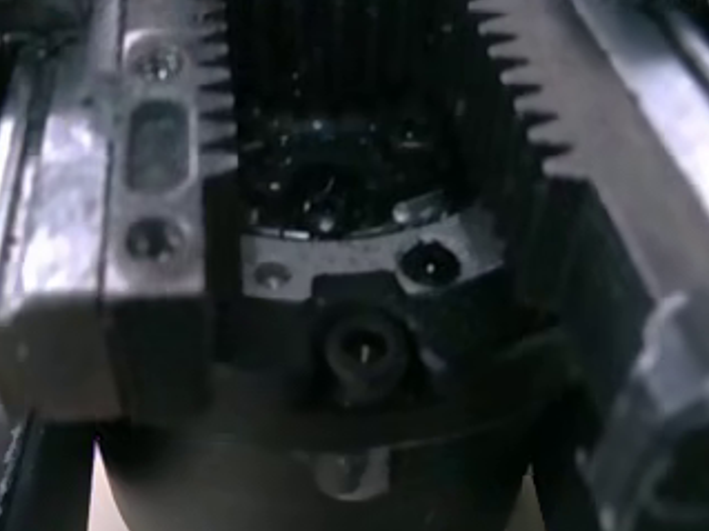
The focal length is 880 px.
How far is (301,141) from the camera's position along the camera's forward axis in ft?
0.220

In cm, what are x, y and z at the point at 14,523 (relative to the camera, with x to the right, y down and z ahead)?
(-2.4, 1.8, 5.9)

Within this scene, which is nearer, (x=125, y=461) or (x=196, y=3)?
(x=196, y=3)

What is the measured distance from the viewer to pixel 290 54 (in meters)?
0.067

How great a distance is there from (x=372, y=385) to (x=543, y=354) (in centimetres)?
1.3

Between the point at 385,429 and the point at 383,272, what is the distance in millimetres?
11

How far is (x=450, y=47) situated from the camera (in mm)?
62

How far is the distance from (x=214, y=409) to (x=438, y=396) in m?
0.015

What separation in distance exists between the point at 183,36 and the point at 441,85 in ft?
0.065

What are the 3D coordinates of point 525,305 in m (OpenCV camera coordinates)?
(0.011, 0.003, 0.060)

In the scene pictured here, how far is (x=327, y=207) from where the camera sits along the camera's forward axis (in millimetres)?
65

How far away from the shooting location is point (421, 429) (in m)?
0.061

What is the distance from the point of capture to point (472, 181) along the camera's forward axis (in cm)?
6.2

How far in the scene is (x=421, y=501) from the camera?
7.4 centimetres

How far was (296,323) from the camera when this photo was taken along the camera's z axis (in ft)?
0.187

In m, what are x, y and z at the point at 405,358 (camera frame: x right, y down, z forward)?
(0.003, 0.006, 0.057)

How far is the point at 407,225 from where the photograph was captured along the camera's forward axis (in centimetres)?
6.4

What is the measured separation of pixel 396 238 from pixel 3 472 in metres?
0.033
